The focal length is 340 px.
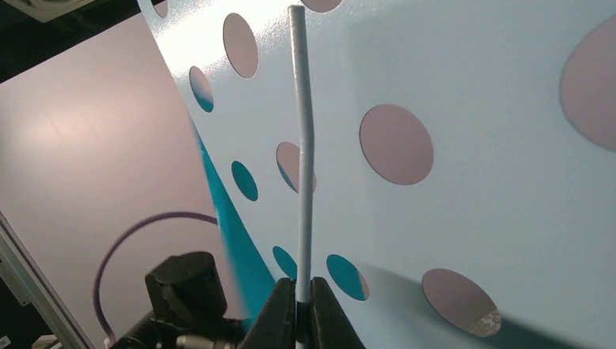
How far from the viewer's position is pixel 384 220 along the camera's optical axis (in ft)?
0.306

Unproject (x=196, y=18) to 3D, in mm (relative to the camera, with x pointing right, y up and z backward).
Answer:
(-41, 57, -122)

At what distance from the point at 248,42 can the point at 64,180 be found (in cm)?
74.6

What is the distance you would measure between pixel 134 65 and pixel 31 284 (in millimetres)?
524

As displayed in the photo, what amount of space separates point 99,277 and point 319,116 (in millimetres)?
797

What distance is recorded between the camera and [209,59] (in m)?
0.127

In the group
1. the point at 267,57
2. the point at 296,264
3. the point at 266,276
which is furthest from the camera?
the point at 266,276

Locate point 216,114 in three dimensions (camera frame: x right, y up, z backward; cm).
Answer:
(-3.9, 2.5, -14.2)

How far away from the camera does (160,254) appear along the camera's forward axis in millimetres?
707

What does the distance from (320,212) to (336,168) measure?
2.2 cm

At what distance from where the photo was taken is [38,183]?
0.671m

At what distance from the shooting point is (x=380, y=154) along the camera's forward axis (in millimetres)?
83

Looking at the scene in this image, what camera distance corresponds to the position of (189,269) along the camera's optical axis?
32.9cm

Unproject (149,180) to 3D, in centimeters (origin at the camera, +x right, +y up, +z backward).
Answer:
(-32.7, -1.3, -68.5)

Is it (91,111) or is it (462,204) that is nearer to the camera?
(462,204)

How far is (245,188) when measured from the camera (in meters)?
0.152

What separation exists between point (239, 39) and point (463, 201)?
0.081 meters

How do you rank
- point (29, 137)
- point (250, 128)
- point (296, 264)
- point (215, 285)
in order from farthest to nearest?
point (29, 137)
point (215, 285)
point (296, 264)
point (250, 128)

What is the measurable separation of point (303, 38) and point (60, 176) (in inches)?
30.52

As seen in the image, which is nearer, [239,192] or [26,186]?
[239,192]

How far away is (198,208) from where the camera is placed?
2.296 ft

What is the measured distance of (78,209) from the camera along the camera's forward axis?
68.3 cm

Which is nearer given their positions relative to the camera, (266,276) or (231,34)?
(231,34)
